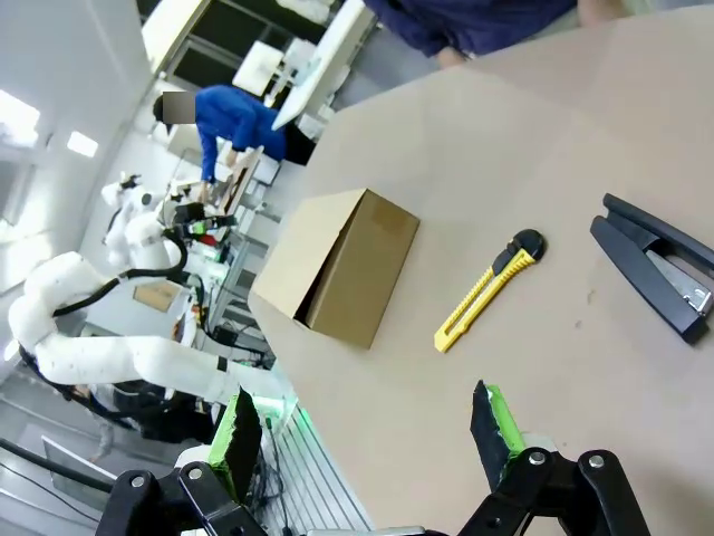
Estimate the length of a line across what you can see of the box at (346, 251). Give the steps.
Physical size ≈ 17.8 cm
Edge pixels: (306, 325), (378, 195)
Size in pixels = sqrt((378 - 306)^2 + (325 - 195)^2) = 149 px
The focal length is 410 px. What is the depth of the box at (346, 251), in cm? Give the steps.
Distance from the camera = focal length * physical size / size in pixels = 410 * 17.8 / 149 = 49.0 cm
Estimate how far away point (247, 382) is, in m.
0.94
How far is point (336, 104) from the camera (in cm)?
434.9
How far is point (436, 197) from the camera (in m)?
0.51
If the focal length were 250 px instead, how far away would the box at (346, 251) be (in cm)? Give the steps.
Distance from the camera = focal length * physical size / size in pixels = 250 * 17.8 / 149 = 29.9 cm
